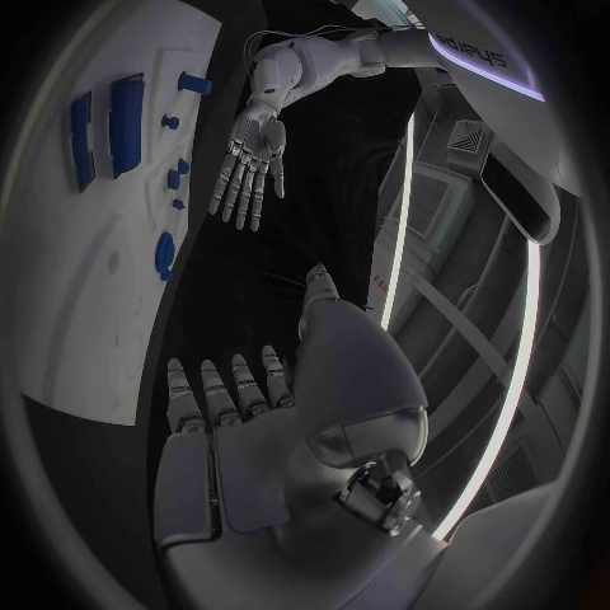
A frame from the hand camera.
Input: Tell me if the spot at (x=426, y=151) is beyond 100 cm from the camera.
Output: Yes.
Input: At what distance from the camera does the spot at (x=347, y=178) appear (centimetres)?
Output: 104 cm.
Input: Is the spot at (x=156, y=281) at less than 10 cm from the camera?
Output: No.
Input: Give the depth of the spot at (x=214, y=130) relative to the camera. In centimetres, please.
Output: 31 cm.
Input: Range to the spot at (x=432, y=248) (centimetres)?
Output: 181 cm.
